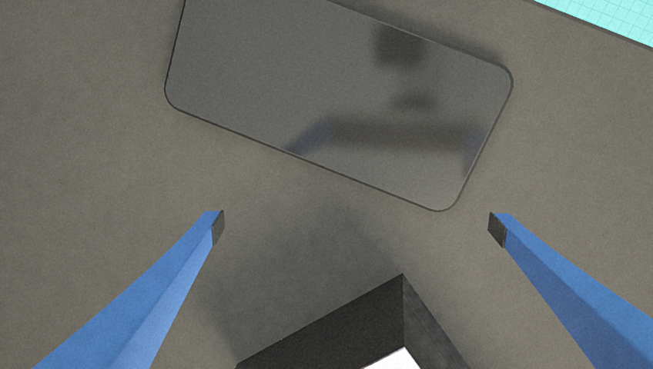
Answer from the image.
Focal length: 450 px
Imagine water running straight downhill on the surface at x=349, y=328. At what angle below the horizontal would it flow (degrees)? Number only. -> 90
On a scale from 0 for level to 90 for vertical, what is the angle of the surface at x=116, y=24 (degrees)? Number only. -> 0
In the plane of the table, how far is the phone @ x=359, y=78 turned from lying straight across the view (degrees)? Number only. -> 20
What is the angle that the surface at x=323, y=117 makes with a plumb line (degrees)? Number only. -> 90
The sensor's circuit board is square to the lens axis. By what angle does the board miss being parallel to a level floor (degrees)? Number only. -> 19
